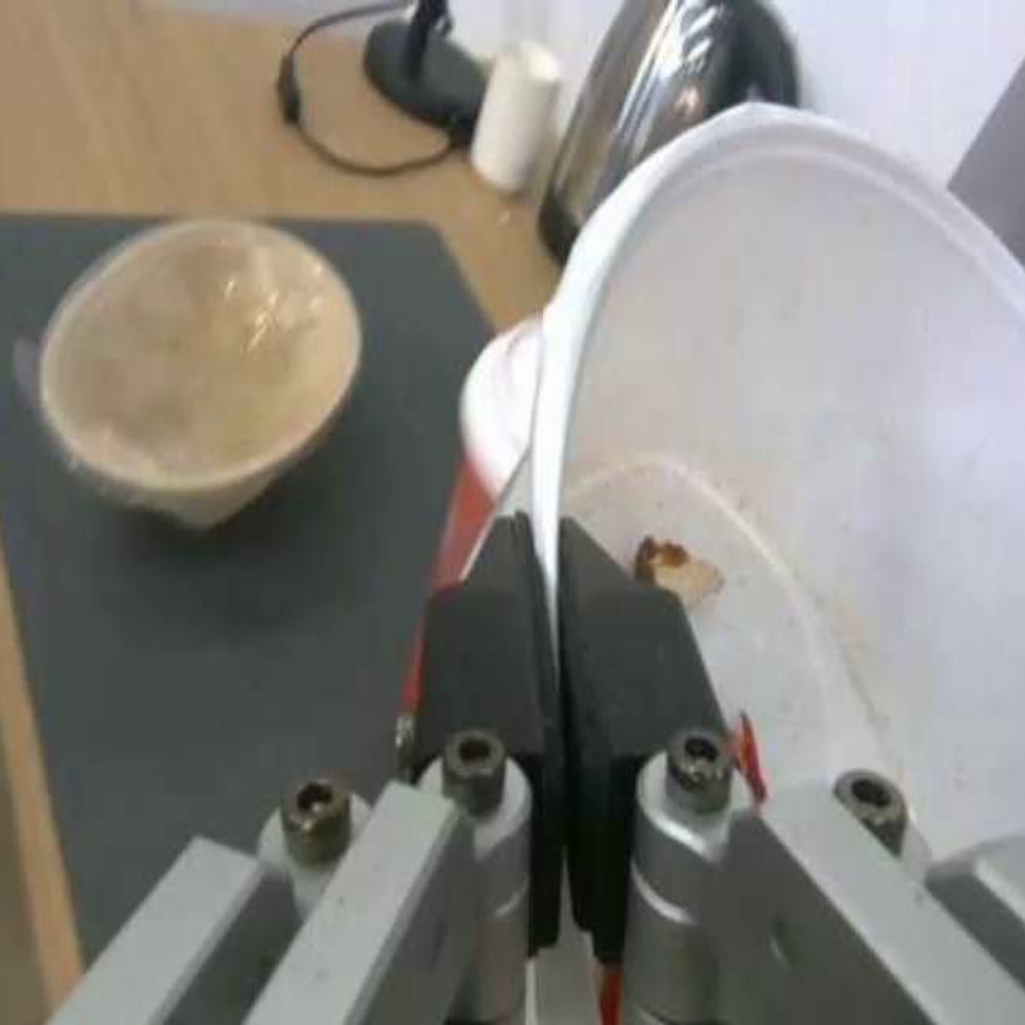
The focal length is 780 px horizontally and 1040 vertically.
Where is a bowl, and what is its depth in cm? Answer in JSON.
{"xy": [200, 349], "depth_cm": 49.7}
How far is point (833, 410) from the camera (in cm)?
21.9
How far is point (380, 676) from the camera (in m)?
0.46
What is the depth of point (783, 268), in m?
0.20
